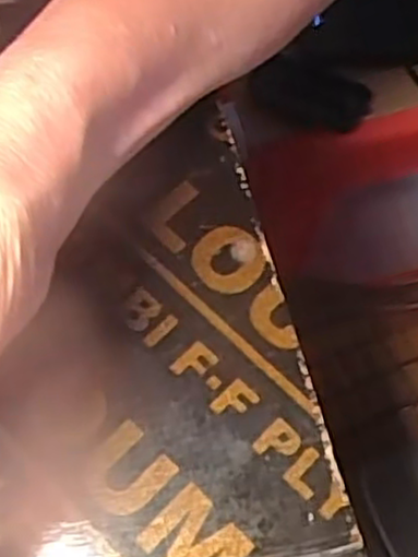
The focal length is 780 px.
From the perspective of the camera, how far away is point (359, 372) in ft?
2.07

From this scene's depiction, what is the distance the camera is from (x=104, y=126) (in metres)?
0.23

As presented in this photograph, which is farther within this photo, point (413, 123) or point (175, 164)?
point (413, 123)

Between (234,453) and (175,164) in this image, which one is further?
(175,164)

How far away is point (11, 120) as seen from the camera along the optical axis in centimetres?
20.5

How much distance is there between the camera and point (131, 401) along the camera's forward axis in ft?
0.91

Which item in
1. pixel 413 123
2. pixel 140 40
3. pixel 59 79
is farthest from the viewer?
pixel 413 123

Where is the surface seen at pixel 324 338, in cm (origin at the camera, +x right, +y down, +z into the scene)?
(9.7, 4.9, 66.0)

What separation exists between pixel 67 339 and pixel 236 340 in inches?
2.42

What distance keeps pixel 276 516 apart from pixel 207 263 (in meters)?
0.10

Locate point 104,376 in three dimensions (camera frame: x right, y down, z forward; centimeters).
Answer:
(-3.7, 3.4, 28.0)

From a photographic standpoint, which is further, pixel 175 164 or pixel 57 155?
pixel 175 164

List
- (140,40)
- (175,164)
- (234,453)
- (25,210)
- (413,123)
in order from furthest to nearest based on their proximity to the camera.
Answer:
(413,123) > (175,164) > (234,453) > (140,40) > (25,210)

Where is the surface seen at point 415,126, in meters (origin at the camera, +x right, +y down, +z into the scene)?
(0.194, -0.143, 0.731)

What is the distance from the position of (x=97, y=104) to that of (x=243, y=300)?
101 millimetres

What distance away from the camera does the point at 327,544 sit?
26.0 centimetres

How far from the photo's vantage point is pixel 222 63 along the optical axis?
0.958ft

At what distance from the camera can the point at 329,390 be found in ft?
2.05

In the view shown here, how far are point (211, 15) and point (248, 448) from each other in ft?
0.49

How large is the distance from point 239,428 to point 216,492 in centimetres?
2.3

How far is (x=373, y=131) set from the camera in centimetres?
73.2

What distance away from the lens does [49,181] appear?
204mm

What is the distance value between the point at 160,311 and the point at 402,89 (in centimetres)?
52.3
